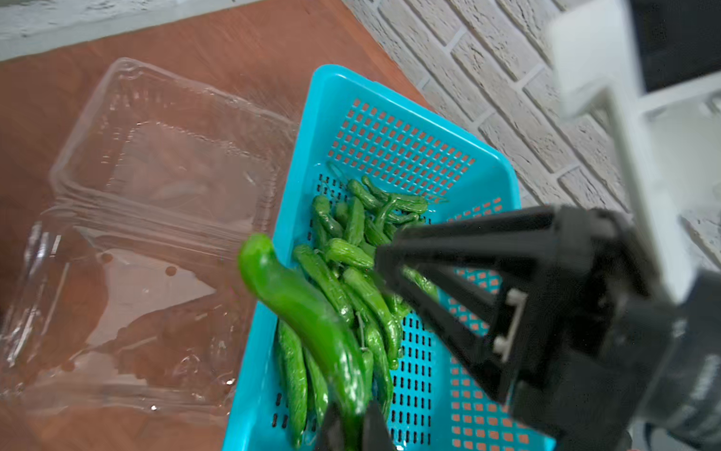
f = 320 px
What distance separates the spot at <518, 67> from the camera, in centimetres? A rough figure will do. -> About 50 centimetres.
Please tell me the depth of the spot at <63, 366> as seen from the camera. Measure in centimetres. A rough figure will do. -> About 22 centimetres.
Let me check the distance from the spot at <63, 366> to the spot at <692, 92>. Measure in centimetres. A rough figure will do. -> About 35 centimetres.
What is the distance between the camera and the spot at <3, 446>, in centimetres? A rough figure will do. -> About 20 centimetres.
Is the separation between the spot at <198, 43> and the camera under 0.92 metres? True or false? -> True.
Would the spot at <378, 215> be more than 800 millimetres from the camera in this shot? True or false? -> False.
